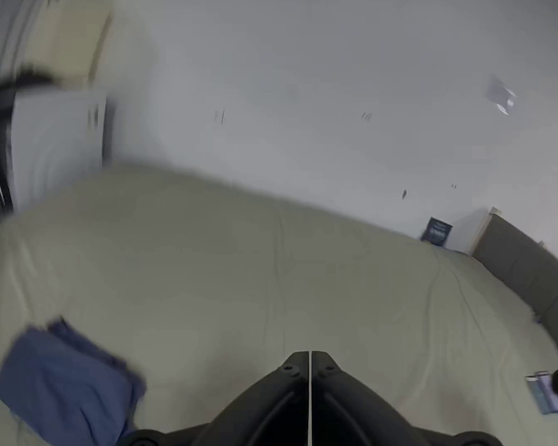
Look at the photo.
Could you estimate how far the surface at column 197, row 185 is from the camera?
roughly 118.9 centimetres
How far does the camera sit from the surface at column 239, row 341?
roughly 40.4 centimetres
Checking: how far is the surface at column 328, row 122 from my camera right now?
roughly 102.2 centimetres
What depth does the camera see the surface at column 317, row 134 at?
roughly 104.8 centimetres
